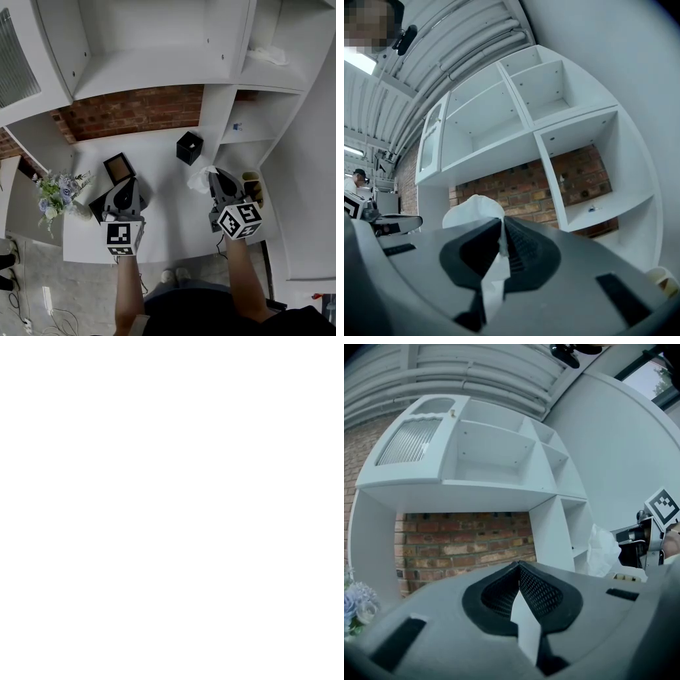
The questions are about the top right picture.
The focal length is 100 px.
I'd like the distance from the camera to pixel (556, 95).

47.5 centimeters

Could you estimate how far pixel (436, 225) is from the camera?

46.4 centimeters

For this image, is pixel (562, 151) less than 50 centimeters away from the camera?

yes

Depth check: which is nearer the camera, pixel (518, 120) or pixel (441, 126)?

pixel (441, 126)

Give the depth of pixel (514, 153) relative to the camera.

37.2 centimeters

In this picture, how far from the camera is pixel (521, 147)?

33.3 centimeters

